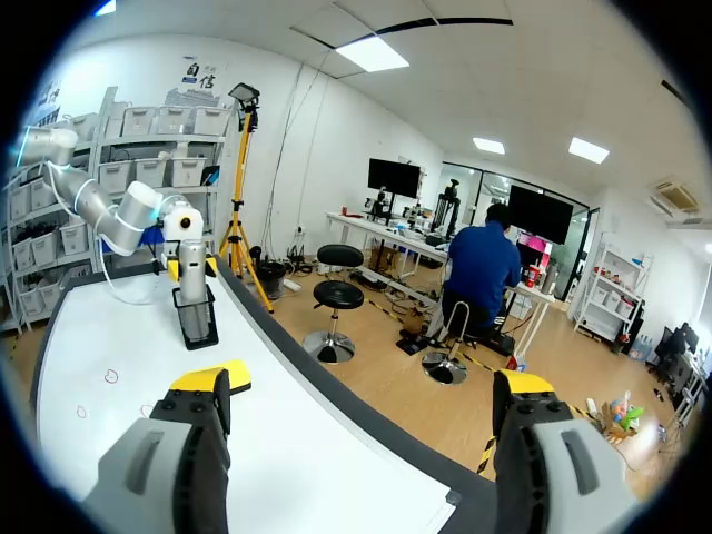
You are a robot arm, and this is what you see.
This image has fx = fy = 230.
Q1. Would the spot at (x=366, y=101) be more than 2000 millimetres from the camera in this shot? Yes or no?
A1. Yes

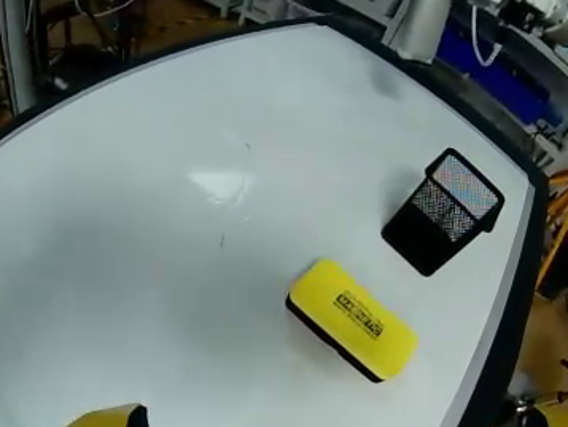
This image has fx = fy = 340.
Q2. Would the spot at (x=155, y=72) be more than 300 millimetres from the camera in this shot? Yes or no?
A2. Yes

